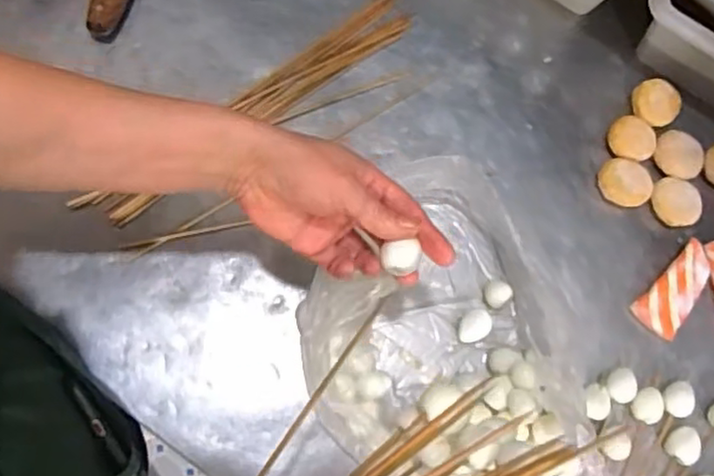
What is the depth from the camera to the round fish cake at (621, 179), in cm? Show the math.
Edges: (596, 182), (653, 182)
True span across the view ≈ 5.0 cm
Apparent span = 653 − 596 = 57 px
Focal length ≈ 670 px
Distance from the camera = focal length × true span / apparent span = 670 × 5.0 / 57 = 58.8 cm
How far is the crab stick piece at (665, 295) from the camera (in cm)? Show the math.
Edges: (703, 245), (636, 319)
True span across the view ≈ 8.3 cm
Apparent span = √((703 − 636)² + (319 − 245)²) = 100 px
Distance from the camera = focal length × true span / apparent span = 670 × 8.3 / 100 = 55.6 cm
